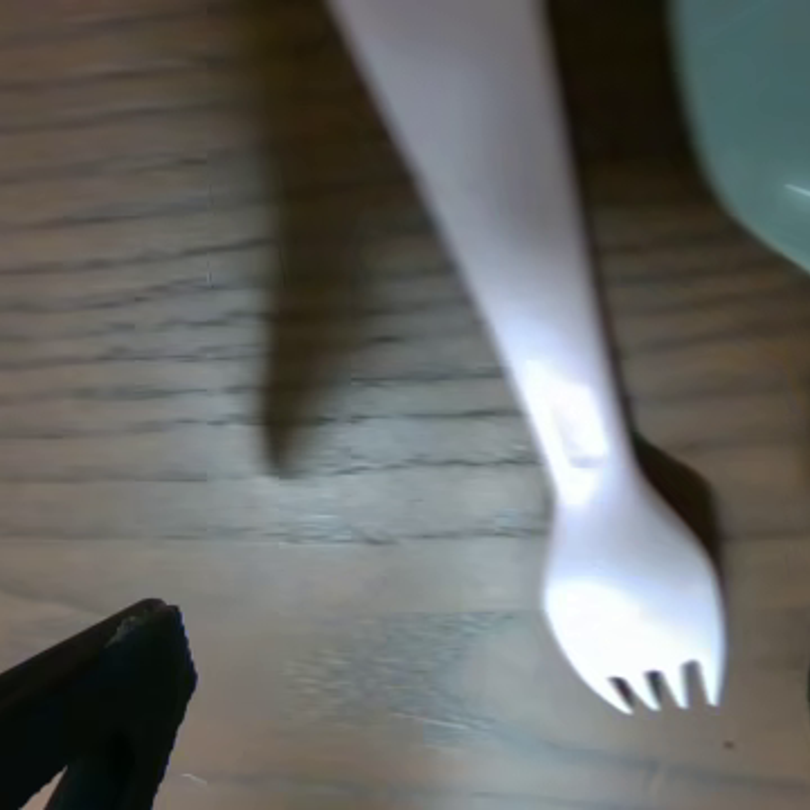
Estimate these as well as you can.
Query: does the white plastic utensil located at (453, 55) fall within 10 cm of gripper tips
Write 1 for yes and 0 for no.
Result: 1
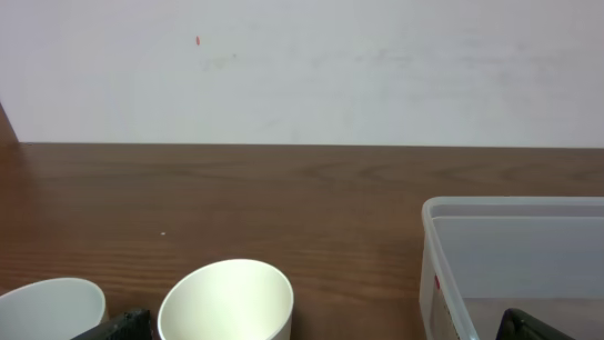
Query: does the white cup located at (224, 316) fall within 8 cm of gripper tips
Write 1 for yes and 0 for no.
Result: 0
